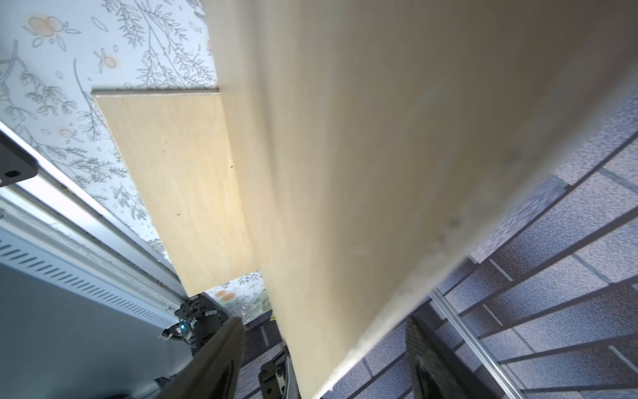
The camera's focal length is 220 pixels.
Question: Straight-line distance, point column 103, row 333 to point column 144, row 146? Measure in inches. Roughly is fine.
Answer: 18 inches.

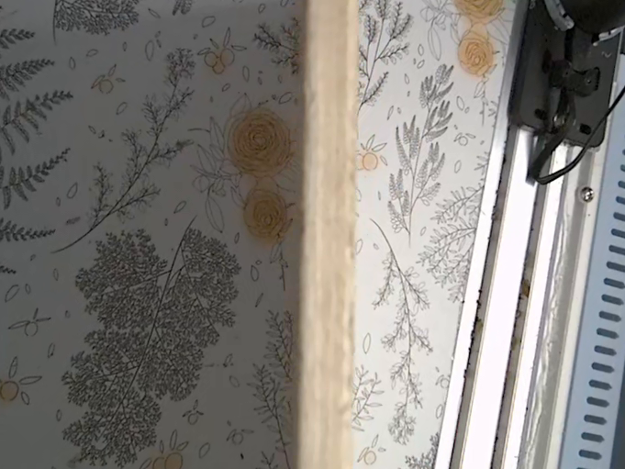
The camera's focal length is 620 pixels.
Question: Straight-line distance, point column 48, row 311 to point column 493, row 296? Measure in inches. Roughly is fine.
Answer: 11 inches.

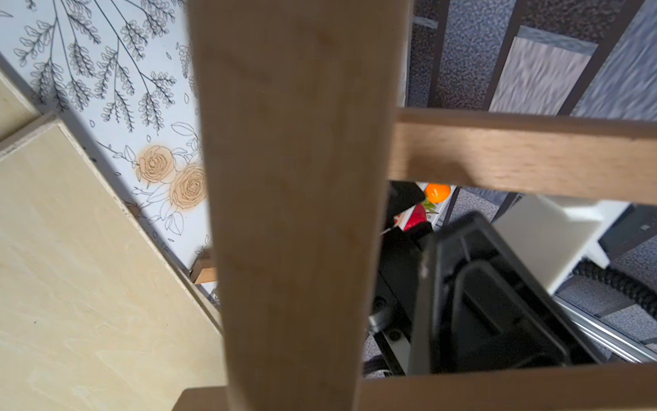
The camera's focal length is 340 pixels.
Question: Straight-line distance, point column 131, row 106 to point column 553, row 131? Measure in inches. Roughly is fine.
Answer: 8 inches.

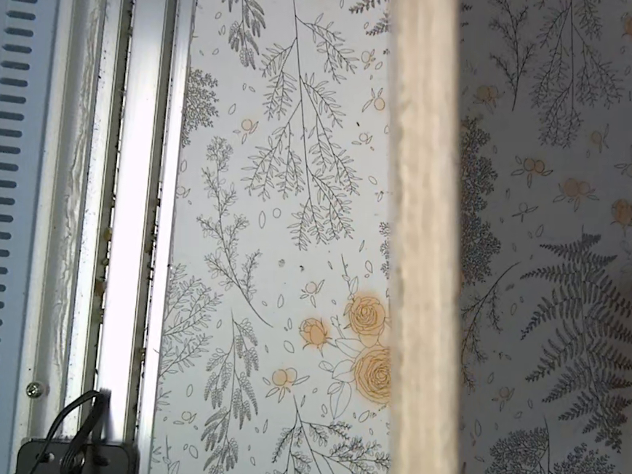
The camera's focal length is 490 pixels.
Question: Straight-line distance, point column 306, row 160 to point column 135, row 187? Measure in inches. Roughly is fine.
Answer: 5 inches.

